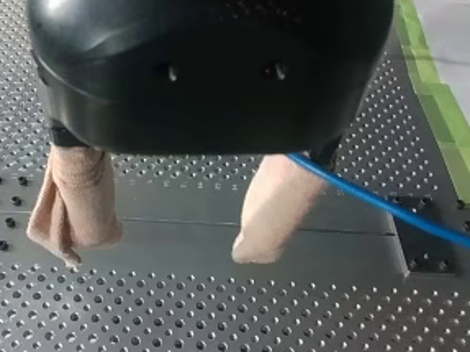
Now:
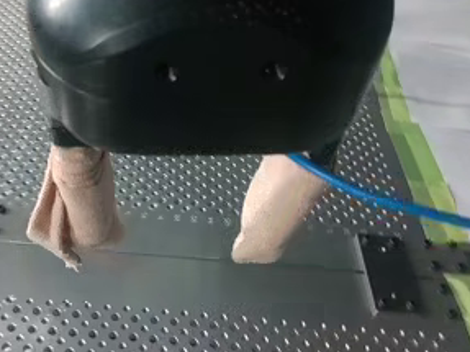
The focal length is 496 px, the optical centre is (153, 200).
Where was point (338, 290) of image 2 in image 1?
[368, 253]
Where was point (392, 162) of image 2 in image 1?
[420, 124]
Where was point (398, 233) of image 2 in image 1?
[429, 194]
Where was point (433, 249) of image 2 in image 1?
[466, 210]
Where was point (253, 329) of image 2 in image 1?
[281, 293]
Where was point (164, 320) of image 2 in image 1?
[190, 285]
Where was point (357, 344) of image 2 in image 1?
[390, 305]
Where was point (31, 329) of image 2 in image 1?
[57, 297]
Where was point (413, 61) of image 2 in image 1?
[439, 21]
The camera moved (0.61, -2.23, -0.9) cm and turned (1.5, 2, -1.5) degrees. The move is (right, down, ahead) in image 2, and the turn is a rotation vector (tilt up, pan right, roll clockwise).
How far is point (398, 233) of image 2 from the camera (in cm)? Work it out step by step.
Match in image 1: (429, 194)
Lens distortion: small
With the camera's turn undone = (429, 194) rotated by (-1.5, -2, 1.5) degrees = (407, 214)
Disparity in y = 214 − 233 = -19 px
Pixels from centre = 214 − 200 = 14 px
Depth = (focal length × move down − pixels from centre × move ahead) ÷ disparity = (496 × (-2.23) − 14 × (-0.9)) ÷ (-19) = (-1106.08 − (-12.6)) ÷ (-19) = -1093.48 ÷ (-19) = 57.6 cm
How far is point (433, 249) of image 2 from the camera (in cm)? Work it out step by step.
Match in image 1: (466, 210)
Lens distortion: small
With the camera's turn undone = (466, 210) rotated by (-1.5, -2, 1.5) degrees = (442, 230)
Disparity in y = 230 − 249 = -19 px
Pixels from centre = 230 − 200 = 30 px
Depth = (focal length × move down − pixels from centre × move ahead) ÷ disparity = (496 × (-2.23) − 30 × (-0.9)) ÷ (-19) = (-1106.08 − (-27)) ÷ (-19) = -1079.08 ÷ (-19) = 56.8 cm
